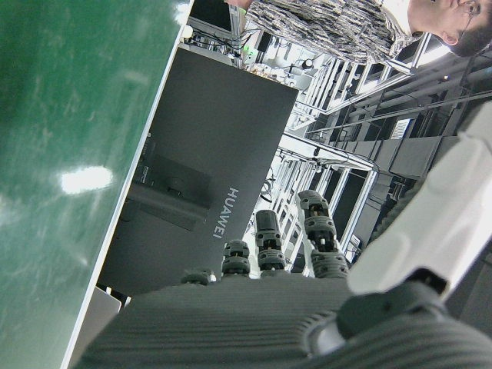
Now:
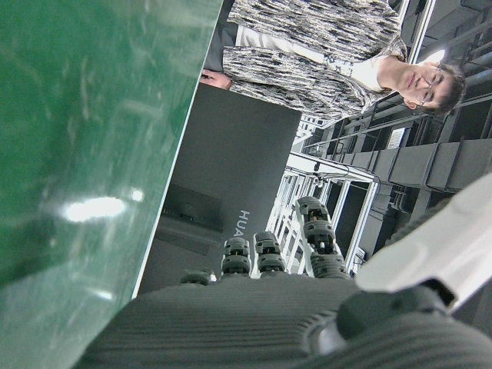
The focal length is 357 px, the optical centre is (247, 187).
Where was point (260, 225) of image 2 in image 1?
[248, 203]
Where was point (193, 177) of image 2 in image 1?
[183, 151]
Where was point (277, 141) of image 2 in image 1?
[272, 118]
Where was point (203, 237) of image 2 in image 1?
[188, 213]
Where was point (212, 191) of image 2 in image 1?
[202, 166]
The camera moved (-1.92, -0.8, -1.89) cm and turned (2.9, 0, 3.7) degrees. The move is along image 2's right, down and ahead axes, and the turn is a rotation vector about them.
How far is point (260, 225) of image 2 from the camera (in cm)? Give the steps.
Same point in image 1: (248, 203)
Lens distortion: small
Without the rotation = (248, 203) rotated by (-2.9, 0, -3.7) degrees = (250, 221)
Parallax in x = 250 - 260 = -10 px
Pixels from centre = 250 - 247 = 3 px
Depth = (focal length * move right - pixels from centre * move ahead) / parallax = (357 * (-1.92) - 3 * (-1.89)) / (-10) = (-685.44 - (-5.67)) / (-10) = -679.77 / (-10) = 68.0 cm
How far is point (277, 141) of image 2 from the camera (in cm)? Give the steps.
Same point in image 1: (272, 118)
Lens distortion: small
Without the rotation = (272, 118) rotated by (-2.9, 0, -3.7) degrees = (268, 135)
Parallax in x = 268 - 277 = -9 px, too small to triangulate
Depth by eye: about 66.2 cm
